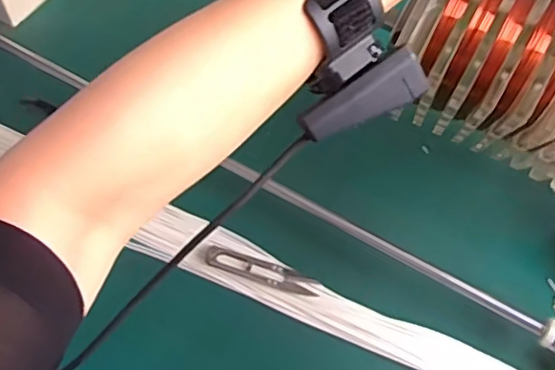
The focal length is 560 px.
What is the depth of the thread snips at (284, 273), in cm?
50.1
